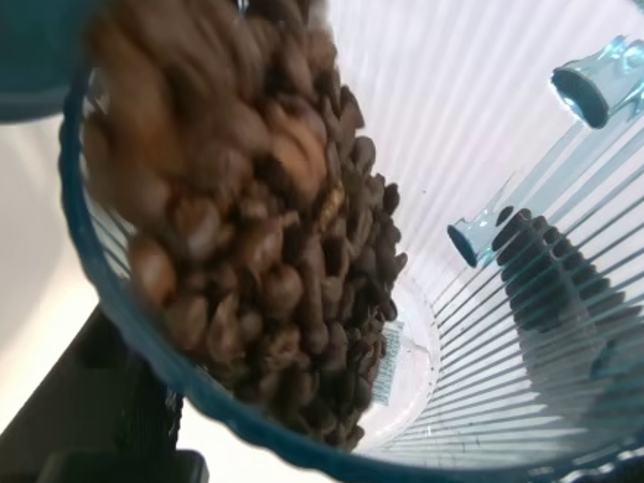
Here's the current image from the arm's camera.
**Relative to the camera, is pixel (31, 200) nearer than pixel (50, 420)? True or false?**
false

**what is distance of pixel (25, 229) to the camera
I need it in mm. A rough figure will do.**
212

**I'm trying to figure out if pixel (2, 467) or pixel (43, 206) is closer to the camera. Which?**
pixel (2, 467)

**Any idea how far pixel (50, 420) is from pixel (31, 200)? I need it in mm. A rough figure will do.**
173

**Check: pixel (15, 213) nearer than 480 mm to camera? True or false?**
true

**Tell me how far into the scene pixel (33, 188) sits, measured from the camera. I need it in mm. A rough figure will do.**
208

**dist pixel (33, 188) to pixel (43, 206)? I need it in mm. A rough figure will do.**
13

